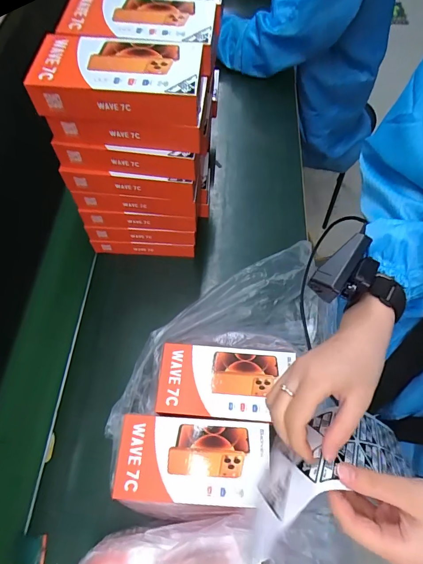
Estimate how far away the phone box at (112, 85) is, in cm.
40.5
